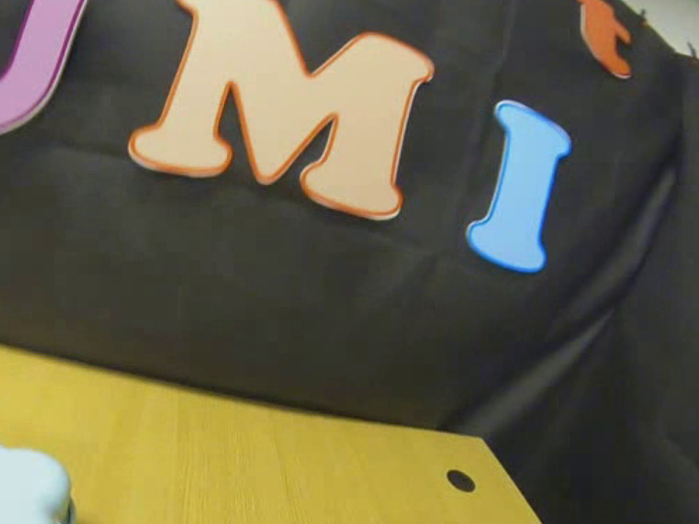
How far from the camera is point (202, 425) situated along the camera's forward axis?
549mm

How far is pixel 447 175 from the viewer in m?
0.66

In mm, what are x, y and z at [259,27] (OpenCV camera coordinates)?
(-83, -354, 508)

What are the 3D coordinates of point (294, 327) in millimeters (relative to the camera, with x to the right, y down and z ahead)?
(-78, 105, 631)

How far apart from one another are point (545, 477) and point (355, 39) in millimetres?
1044

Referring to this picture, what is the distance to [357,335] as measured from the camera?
0.66 meters

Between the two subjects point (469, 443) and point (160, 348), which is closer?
point (160, 348)

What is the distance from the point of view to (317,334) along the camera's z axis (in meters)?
0.64

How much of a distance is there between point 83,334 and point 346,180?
0.45 meters

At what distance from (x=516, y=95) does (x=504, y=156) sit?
0.416 ft

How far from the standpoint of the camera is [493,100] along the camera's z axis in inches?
25.87

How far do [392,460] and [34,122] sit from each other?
0.77 m

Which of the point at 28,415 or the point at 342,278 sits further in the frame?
the point at 342,278

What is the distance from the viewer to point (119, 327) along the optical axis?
0.56 meters

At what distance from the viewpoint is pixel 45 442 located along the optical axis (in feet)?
1.26

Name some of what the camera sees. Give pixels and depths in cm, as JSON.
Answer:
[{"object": "wooden table", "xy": [226, 464], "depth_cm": 49.2}]

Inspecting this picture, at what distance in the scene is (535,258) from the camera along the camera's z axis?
73.3 cm

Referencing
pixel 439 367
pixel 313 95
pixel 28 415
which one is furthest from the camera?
pixel 439 367
